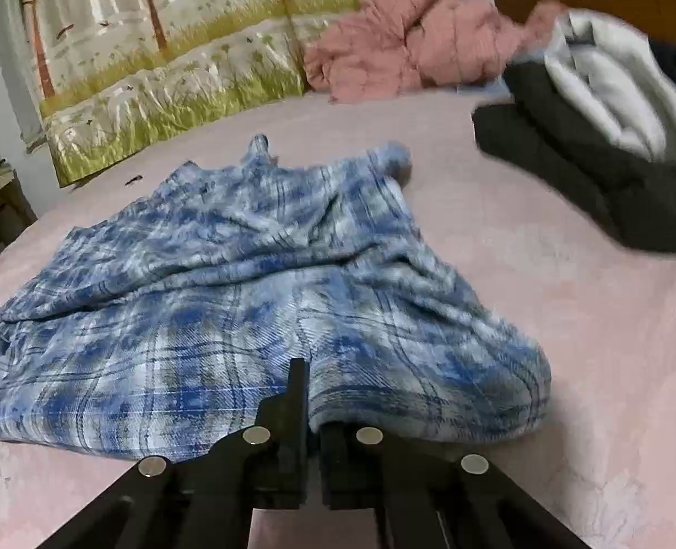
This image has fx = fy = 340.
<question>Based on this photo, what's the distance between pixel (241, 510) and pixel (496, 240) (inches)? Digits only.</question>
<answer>9.2</answer>
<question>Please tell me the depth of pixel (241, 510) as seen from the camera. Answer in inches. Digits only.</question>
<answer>2.1</answer>
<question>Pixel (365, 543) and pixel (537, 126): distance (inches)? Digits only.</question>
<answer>13.6</answer>
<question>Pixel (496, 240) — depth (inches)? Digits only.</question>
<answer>9.0</answer>
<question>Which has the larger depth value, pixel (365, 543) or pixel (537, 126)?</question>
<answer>pixel (537, 126)</answer>
